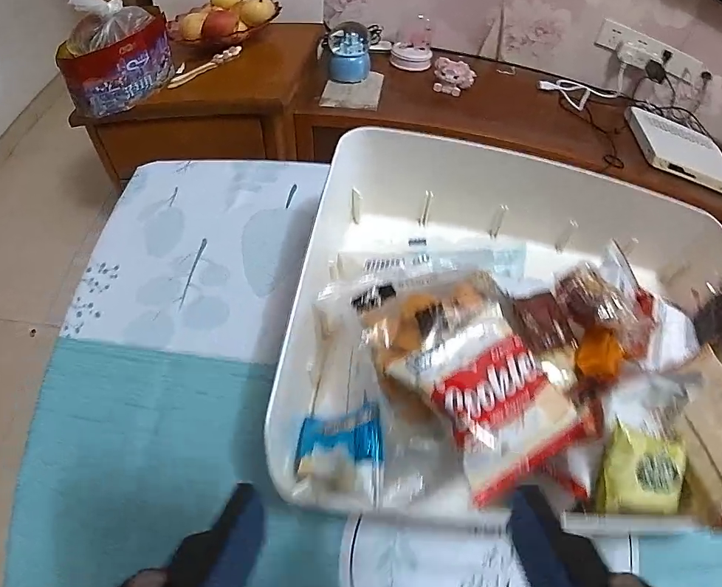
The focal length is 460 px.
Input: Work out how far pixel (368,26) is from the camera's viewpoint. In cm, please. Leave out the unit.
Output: 111.9
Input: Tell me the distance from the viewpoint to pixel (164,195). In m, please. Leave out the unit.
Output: 0.374
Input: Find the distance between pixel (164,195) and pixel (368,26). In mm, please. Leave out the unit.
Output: 1013
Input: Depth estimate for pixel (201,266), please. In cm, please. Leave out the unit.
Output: 33.0
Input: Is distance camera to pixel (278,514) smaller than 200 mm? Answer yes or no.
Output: No
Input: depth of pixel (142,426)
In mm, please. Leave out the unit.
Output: 259
